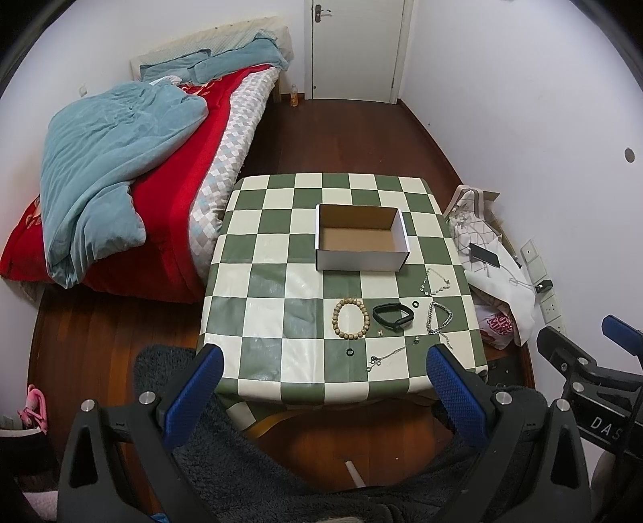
Estimate the distance between the camera and point (x=412, y=170).
(A) 3.113 m
(B) 0.647 m
(C) 1.419 m
Answer:
C
Let me know the depth of point (x=236, y=93).
(A) 2.115 m
(B) 1.000 m
Answer:
B
Out of point (x=236, y=432) and point (x=145, y=263), which is closer in?
(A) point (x=145, y=263)
(B) point (x=236, y=432)
Answer:
B
quick q: point (x=253, y=323) under 1 m from the cam?
(A) Yes
(B) No
Answer:
A
Tell me how far into the scene point (x=249, y=370) sits, measured from the camera.
(A) 0.092 m
(B) 0.397 m
(C) 0.191 m
(D) 0.044 m
Answer:
B
